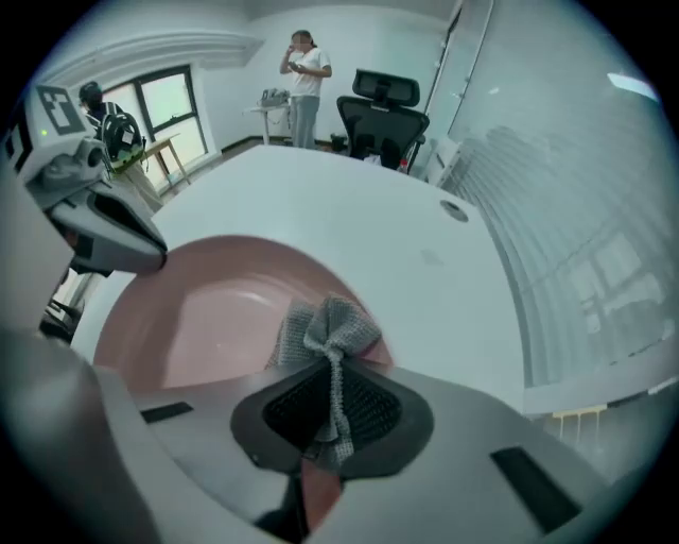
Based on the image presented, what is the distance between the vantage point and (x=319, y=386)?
8.6cm

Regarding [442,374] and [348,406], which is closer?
[348,406]

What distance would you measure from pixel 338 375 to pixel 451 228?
0.264m

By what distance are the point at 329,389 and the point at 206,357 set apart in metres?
0.103

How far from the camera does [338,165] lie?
0.295m

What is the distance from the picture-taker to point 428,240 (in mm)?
199

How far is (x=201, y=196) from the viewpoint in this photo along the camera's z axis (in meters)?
0.211

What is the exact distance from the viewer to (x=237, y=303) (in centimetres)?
12.6

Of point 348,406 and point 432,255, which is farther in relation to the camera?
point 432,255

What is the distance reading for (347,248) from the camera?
175 millimetres

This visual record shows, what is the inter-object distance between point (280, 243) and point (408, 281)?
13.0cm

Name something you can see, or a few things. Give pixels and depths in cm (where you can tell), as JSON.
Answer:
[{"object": "black office chair", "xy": [383, 107]}, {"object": "plate", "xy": [201, 318], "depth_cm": 11.4}, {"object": "grey knitted cloth", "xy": [324, 329], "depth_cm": 10.9}, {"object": "standing person", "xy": [306, 85]}]

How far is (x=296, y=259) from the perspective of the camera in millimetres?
130

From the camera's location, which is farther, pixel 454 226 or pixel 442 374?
pixel 454 226

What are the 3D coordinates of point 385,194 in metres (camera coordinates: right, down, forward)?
(0.079, -0.137, 0.249)

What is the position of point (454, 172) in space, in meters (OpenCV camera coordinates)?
(0.442, -0.395, 0.473)

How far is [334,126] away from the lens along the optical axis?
2092 millimetres

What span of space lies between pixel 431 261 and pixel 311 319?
0.155m
